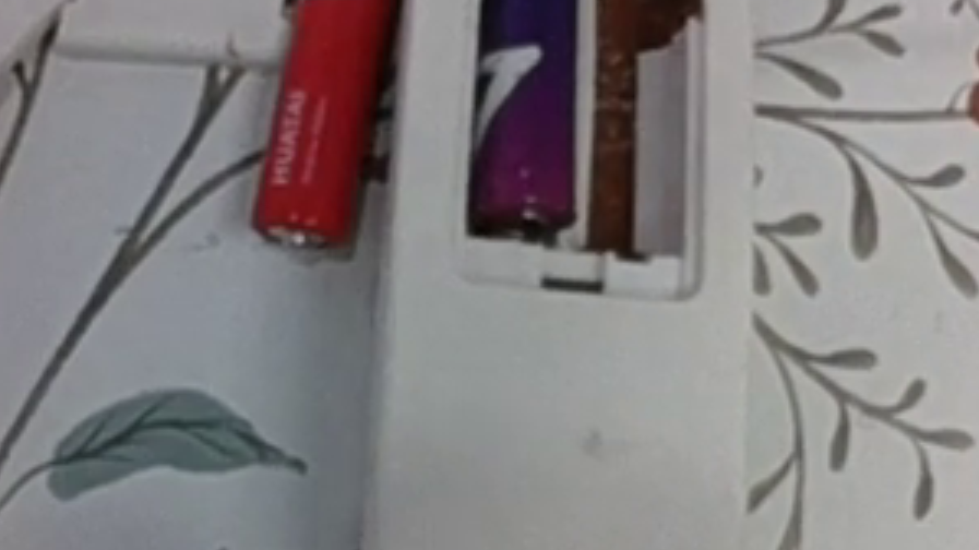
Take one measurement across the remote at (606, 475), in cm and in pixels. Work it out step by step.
True span ≈ 3.4 cm
Endpoints: (371, 463), (740, 483)
Apparent span = √((740 − 371)² + (483 − 463)²) = 370 px
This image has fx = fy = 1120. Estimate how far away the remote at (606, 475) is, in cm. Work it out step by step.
Depth = focal length × true span / apparent span = 1120 × 3.4 / 370 = 10.3 cm
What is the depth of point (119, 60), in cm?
11.7
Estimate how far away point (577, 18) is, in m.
0.108
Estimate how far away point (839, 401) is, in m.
0.128
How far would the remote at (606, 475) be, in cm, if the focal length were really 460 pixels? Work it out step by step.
Depth = focal length × true span / apparent span = 460 × 3.4 / 370 = 4.2 cm
